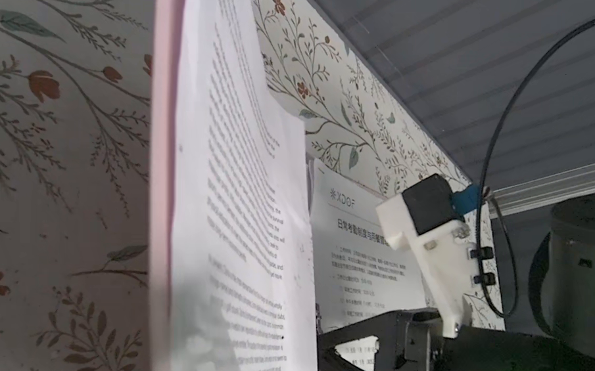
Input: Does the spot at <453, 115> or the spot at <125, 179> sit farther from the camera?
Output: The spot at <453, 115> is the more distant one.
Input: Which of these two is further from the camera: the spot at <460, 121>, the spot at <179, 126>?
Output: The spot at <460, 121> is more distant.
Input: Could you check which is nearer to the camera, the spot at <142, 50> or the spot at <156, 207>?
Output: It's the spot at <156, 207>.
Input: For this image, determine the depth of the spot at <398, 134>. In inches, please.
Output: Close to 23.1 inches.
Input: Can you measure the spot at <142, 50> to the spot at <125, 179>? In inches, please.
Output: approx 3.3 inches
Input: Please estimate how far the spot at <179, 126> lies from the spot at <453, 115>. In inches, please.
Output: Looks like 27.4 inches.
